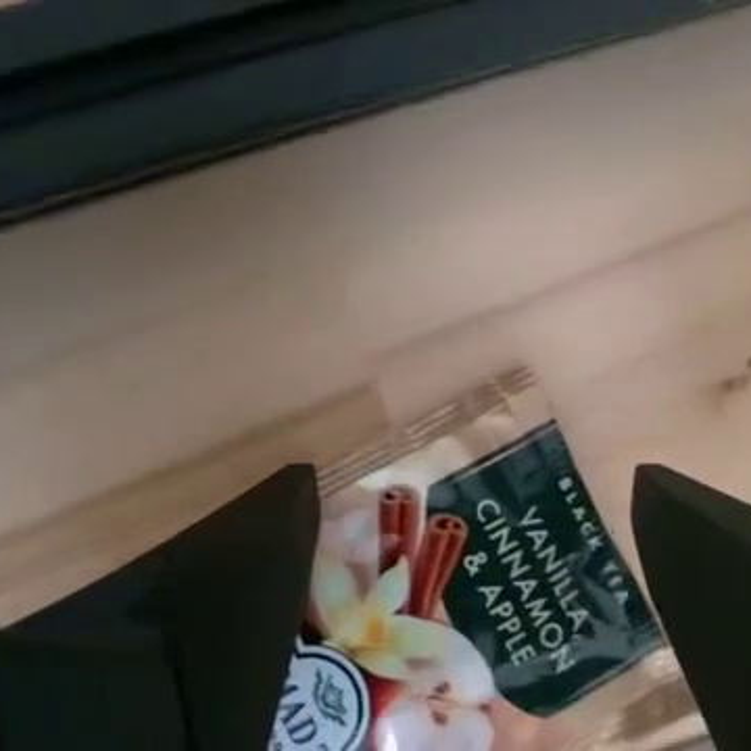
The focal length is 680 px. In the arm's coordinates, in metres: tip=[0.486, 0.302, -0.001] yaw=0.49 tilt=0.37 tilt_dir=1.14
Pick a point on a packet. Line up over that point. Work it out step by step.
Packet: pixel (478, 618)
Spot straight below the gripper: (478, 499)
Error right in the picture ≈ -0.001 m
Error up in the picture ≈ -0.020 m
Picture right, in the arm's axes = (cos(yaw), sin(yaw)) = (cos(0.49), sin(0.49)) = (0.882, 0.471)
Picture up, in the arm's axes = (-sin(yaw), cos(yaw)) = (-0.471, 0.882)
Move = error right × picture right + error up × picture up = -0.001 × (0.882, 0.471) + (-0.020) × (-0.471, 0.882) = (0.009, -0.018) m
Goal = tip + move = (0.486, 0.302) + (0.009, -0.018) = (0.495, 0.284) m
Length of the move = √(0.009² + (-0.018)²) = 0.02012 m
Lined up before the move (within 0.02 m)? 0.02012 ≥ 0.02, so no
